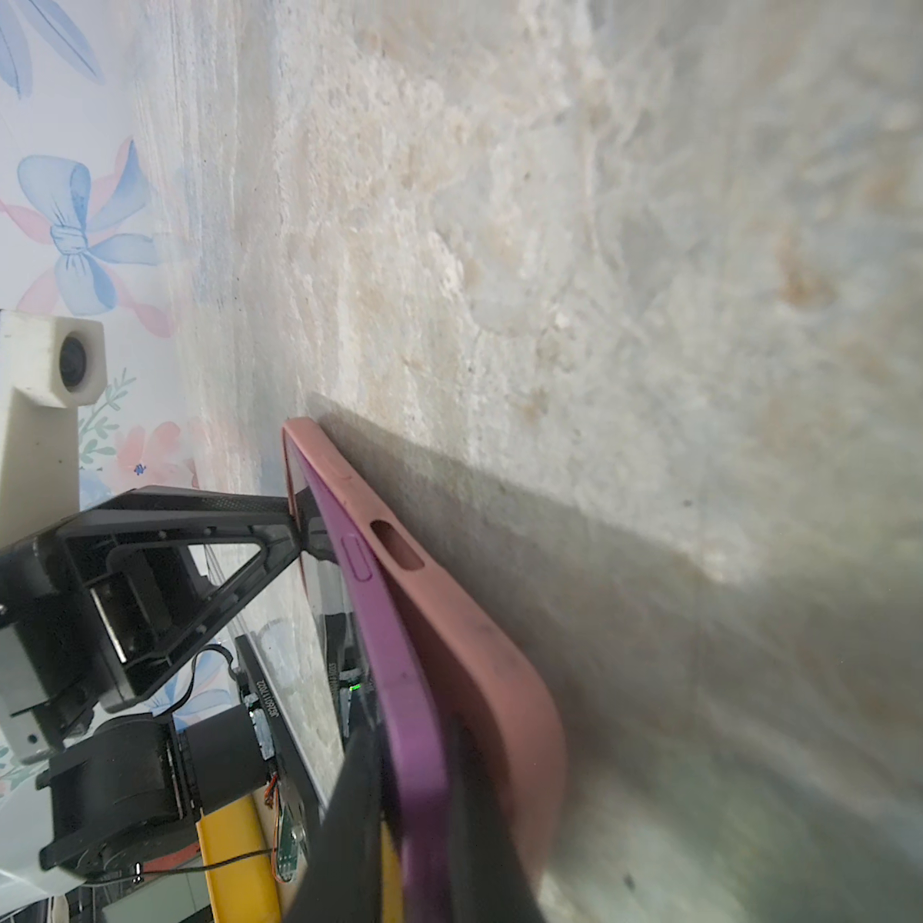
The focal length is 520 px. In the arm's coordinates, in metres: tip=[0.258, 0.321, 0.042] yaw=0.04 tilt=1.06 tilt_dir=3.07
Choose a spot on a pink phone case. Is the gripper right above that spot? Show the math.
Pink phone case: pixel (484, 681)
Going straight down, the gripper lands at: (533, 691)
Error right in the image ~ 0.010 m (measured in the arm's xy plane; from this camera angle, the point appears left of the landing spot)
Error up in the image ~ 0.021 m
Image right, in the arm's axes = (cos(yaw), sin(yaw)) = (cos(0.04), sin(0.04)) = (0.999, 0.040)
Image up, in the arm's axes = (-sin(yaw), cos(yaw)) = (-0.040, 0.999)
Move = error right * image right + error up * image up = 0.010 * (0.999, 0.040) + 0.021 * (-0.040, 0.999) = (0.009, 0.021) m
New position = tip + move = (0.258, 0.321) + (0.009, 0.021) = (0.267, 0.342) m
Length of the move = sqrt(0.009**2 + 0.021**2) = 0.023 m
Lined up (within 0.02 m)? 0.023 >= 0.02, so no
